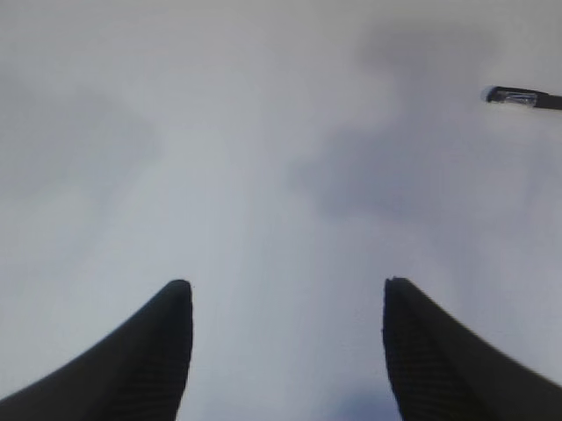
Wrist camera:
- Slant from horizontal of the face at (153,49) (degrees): 0°
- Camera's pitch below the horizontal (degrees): 83°
